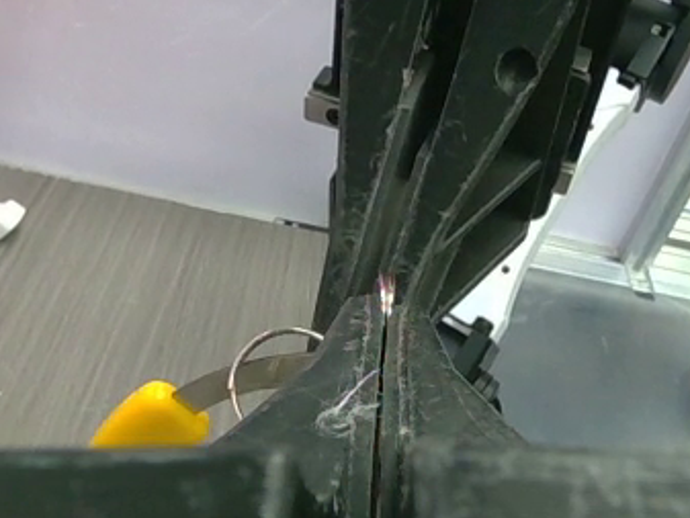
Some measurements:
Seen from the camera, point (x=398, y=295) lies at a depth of 6.5 inches.
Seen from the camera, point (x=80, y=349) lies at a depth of 24.7 inches.
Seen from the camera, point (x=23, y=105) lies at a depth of 31.1 inches.
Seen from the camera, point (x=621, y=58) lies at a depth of 19.8 inches.
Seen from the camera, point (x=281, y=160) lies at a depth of 32.1 inches.
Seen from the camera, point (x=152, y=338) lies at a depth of 25.5 inches.
